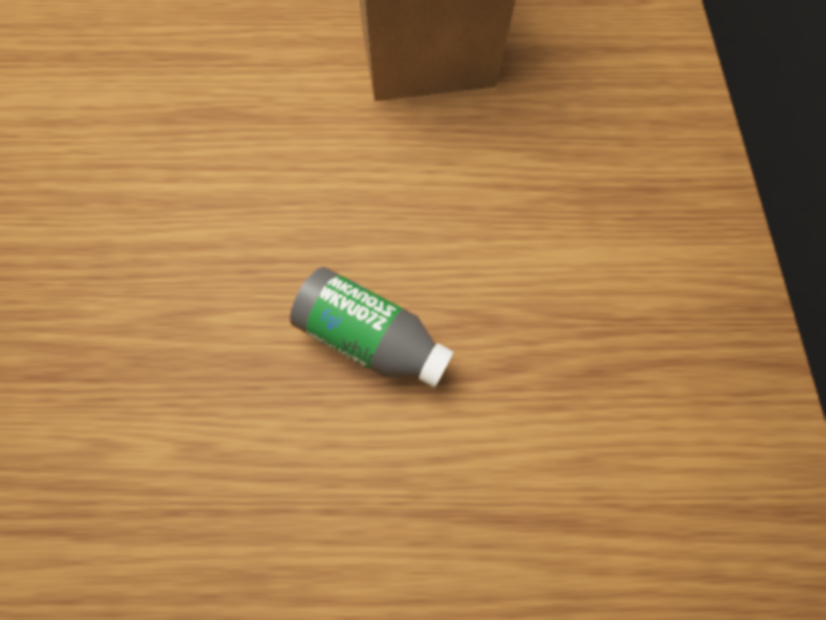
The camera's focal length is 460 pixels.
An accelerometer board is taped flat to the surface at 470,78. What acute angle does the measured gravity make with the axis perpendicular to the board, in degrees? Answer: 90
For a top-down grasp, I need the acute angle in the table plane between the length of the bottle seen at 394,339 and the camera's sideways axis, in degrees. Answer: 29
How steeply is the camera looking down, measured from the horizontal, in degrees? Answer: 71
